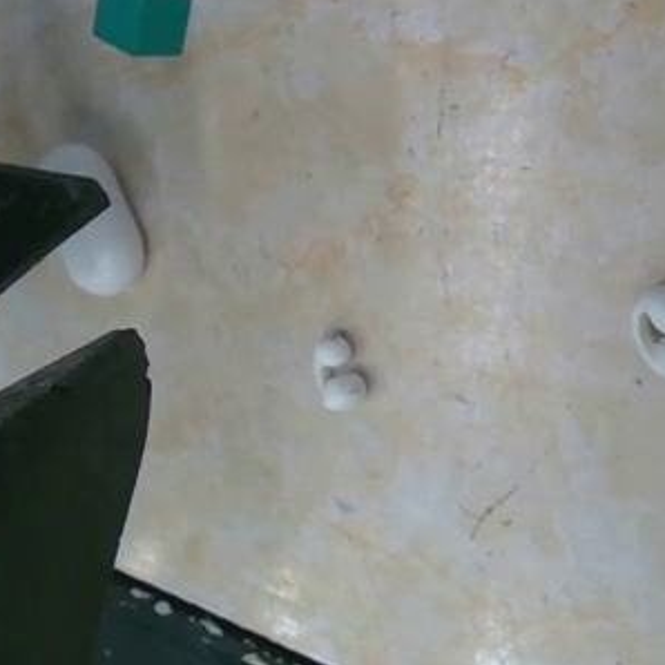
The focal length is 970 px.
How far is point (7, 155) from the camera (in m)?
0.461
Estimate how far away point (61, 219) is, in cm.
35.3
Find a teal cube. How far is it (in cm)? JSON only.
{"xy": [143, 10], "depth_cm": 36.1}
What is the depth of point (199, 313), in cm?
40.8
